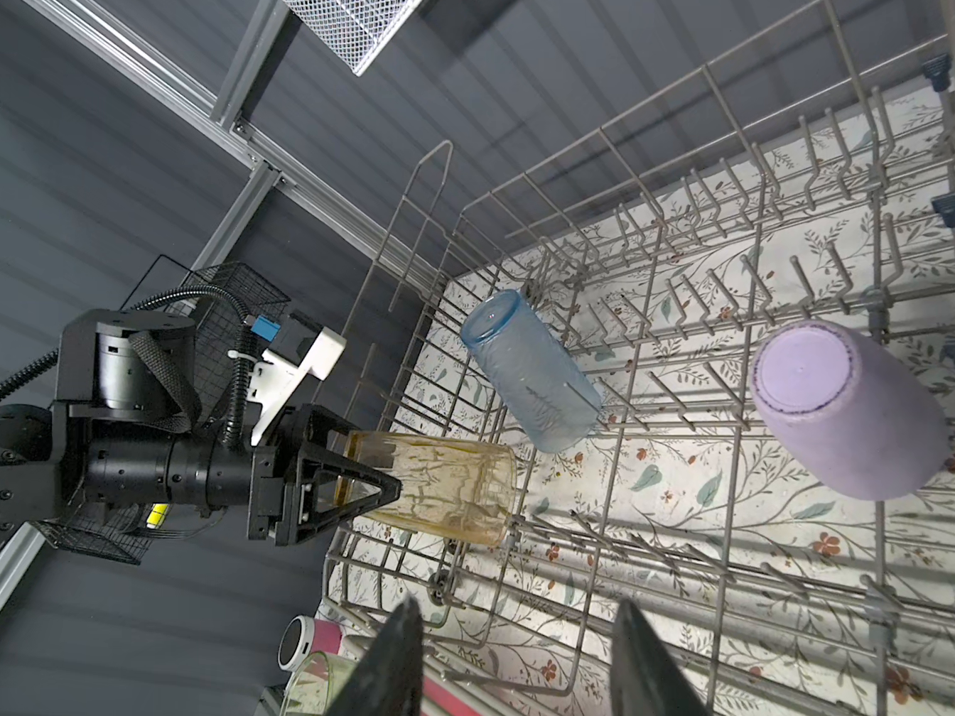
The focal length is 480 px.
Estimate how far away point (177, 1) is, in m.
0.642
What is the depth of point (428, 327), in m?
1.035
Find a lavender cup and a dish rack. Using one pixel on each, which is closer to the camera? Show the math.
Lavender cup: pixel (855, 418), depth ≈ 22.1 cm
Dish rack: pixel (931, 696), depth ≈ 25.7 cm
Compare the depths: 22.1 < 25.7
Answer: lavender cup
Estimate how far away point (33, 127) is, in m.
0.649
